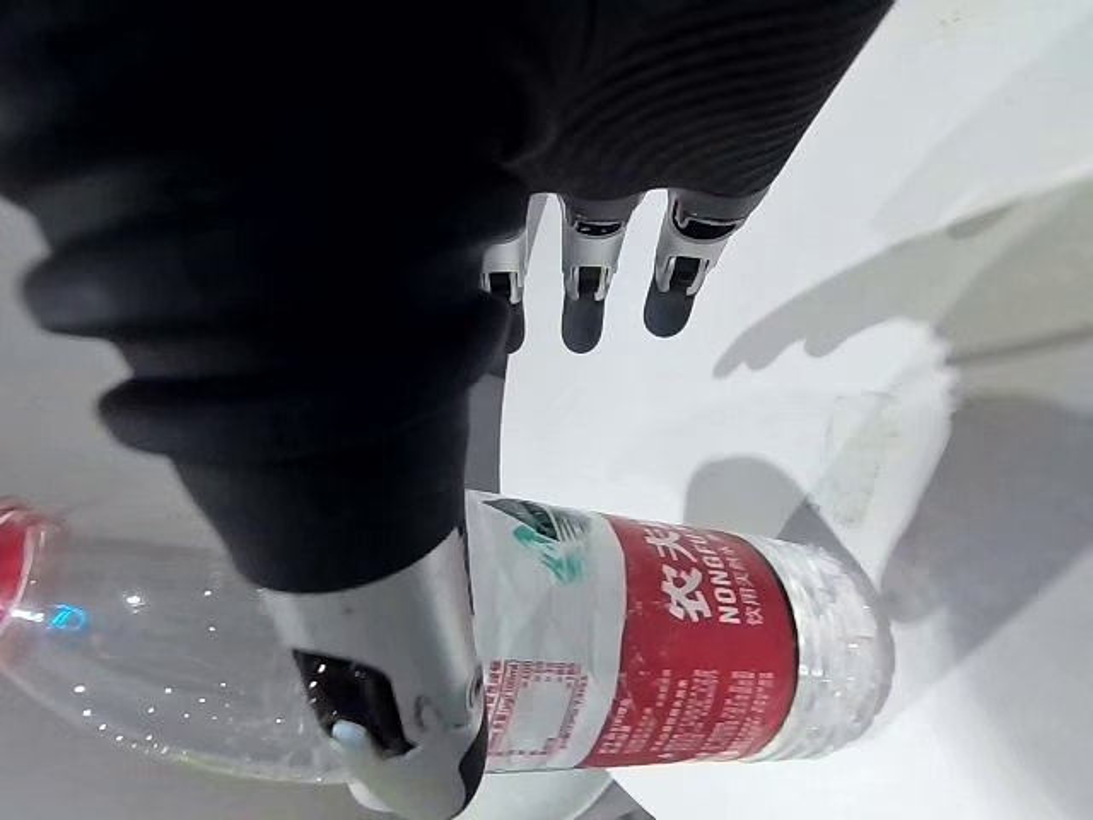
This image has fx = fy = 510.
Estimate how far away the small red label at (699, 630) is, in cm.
11.4
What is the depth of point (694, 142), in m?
0.064
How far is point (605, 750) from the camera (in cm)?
10.7
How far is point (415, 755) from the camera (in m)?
0.065
